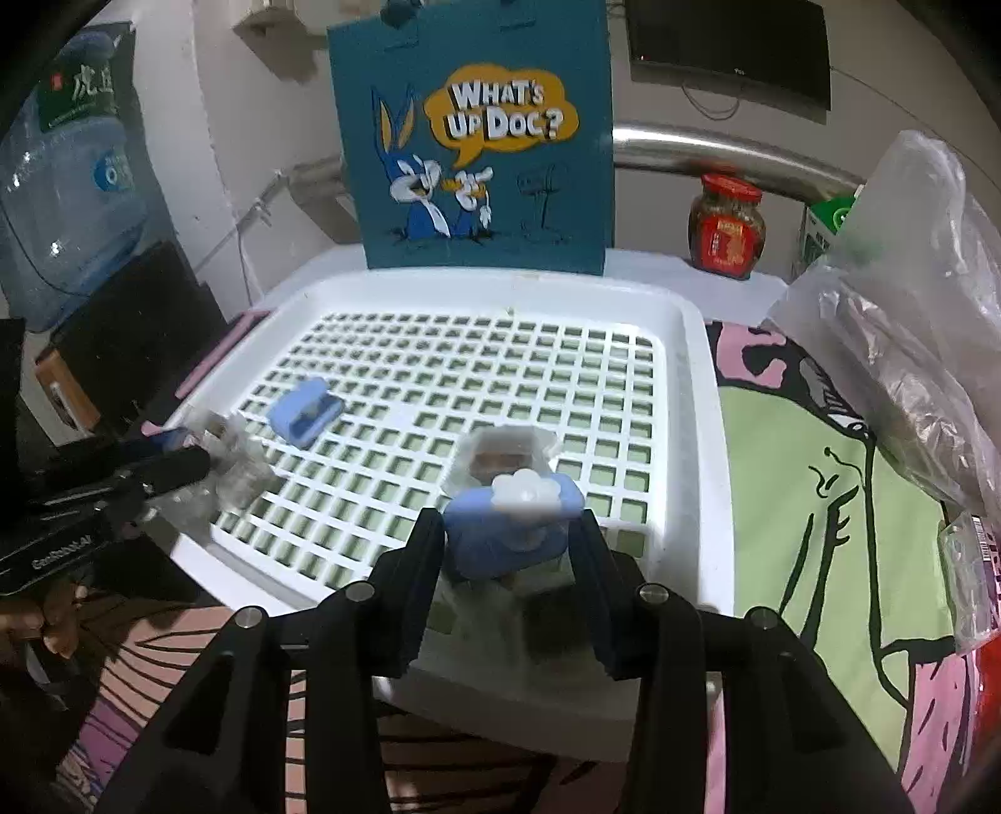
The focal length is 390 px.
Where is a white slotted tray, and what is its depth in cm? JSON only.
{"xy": [429, 354], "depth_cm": 24.0}
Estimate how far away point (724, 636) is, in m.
0.064
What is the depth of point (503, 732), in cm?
8.0
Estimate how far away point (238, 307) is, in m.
0.444
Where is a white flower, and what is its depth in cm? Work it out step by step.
Location: (530, 496)
Edge pixels: (492, 494), (559, 494)
Size in the image = 559 - 492 = 67 px
Actual size ~ 1.9 cm
Distance from the camera = focal length * actual size / size in the image = 390 * 1.9 / 67 = 11.1 cm
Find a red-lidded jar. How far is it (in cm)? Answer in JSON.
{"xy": [724, 221], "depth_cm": 28.7}
